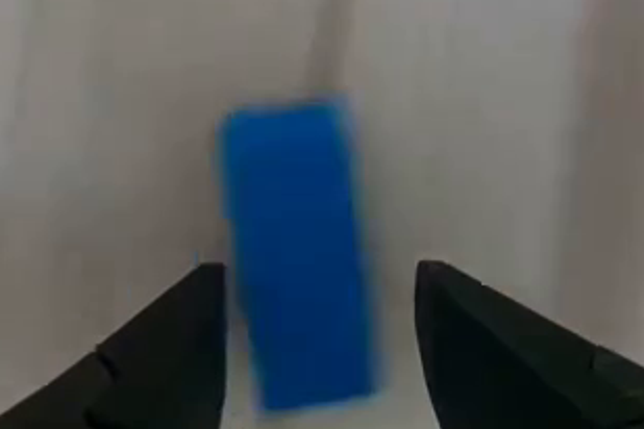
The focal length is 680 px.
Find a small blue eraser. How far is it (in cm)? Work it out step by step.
Position in the image: (282, 140)
Edge pixels: (279, 107), (315, 402)
Size in the image = √((315 - 279)² + (402 - 107)²) = 297 px
True size ≈ 4.8 cm
Distance from the camera = focal length · true size / size in the image = 680 · 4.8 / 297 = 11.0 cm
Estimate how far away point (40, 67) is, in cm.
11.3
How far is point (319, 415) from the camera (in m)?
0.119
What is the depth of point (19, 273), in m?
0.114
